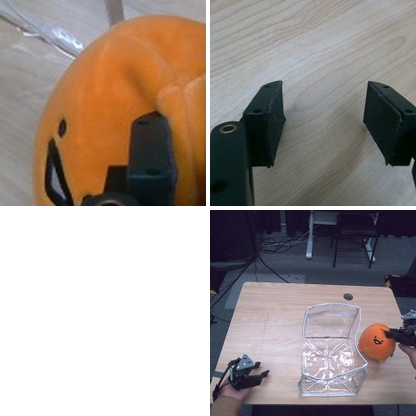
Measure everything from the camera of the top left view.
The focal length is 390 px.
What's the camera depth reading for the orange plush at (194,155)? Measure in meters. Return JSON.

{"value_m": 0.094}

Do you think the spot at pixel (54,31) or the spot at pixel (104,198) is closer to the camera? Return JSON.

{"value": "spot at pixel (104,198)"}

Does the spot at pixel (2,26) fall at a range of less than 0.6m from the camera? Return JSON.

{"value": true}

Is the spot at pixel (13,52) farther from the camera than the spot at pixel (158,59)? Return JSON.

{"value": true}

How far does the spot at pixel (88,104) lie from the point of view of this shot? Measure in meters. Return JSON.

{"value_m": 0.123}

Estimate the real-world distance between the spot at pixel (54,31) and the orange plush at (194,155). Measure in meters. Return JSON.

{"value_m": 0.261}

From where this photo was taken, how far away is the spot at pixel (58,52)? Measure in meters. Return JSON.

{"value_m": 0.326}

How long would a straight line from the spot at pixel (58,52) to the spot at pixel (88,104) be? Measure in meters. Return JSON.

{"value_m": 0.209}

